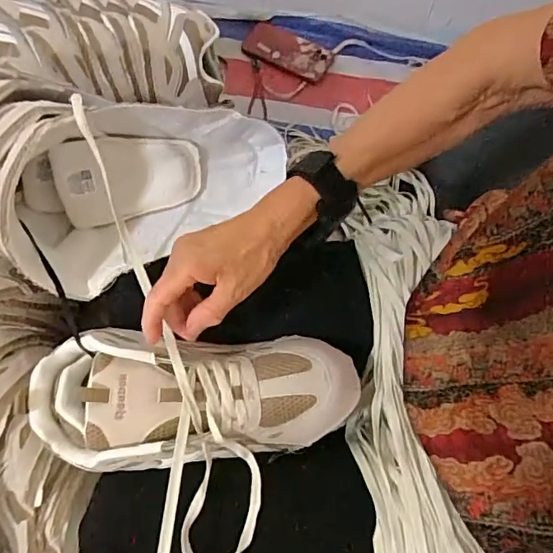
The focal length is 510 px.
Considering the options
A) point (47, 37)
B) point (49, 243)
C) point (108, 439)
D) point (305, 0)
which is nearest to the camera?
point (108, 439)

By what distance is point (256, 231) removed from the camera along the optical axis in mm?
366

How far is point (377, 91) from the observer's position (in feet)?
2.969

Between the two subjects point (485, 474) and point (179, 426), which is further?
point (179, 426)

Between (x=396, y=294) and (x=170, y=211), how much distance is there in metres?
0.227

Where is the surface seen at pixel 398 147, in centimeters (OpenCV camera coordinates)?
(8.8, -9.3, 36.7)

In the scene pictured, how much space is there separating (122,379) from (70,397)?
54 millimetres

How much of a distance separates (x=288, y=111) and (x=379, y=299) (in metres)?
0.550

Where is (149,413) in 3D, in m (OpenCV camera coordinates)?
(-0.096, 0.103, 0.381)

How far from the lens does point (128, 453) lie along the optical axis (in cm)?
37.0

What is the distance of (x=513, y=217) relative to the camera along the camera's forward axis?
32.1cm

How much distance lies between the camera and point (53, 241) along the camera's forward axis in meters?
0.480

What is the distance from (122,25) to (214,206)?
25.8cm

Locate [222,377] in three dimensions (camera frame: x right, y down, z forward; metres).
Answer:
(-0.043, 0.081, 0.404)

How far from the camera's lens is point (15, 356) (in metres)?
0.482

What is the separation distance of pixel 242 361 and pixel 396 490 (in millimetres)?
157

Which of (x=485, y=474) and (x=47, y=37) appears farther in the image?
(x=47, y=37)

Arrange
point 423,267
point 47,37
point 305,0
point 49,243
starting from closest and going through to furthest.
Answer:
1. point 423,267
2. point 49,243
3. point 47,37
4. point 305,0

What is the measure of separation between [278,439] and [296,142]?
1.846 feet

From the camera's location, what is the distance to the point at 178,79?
1.937 ft

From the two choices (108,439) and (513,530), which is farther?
(108,439)

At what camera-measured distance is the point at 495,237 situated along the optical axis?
0.343m

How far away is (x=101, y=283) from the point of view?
450 mm
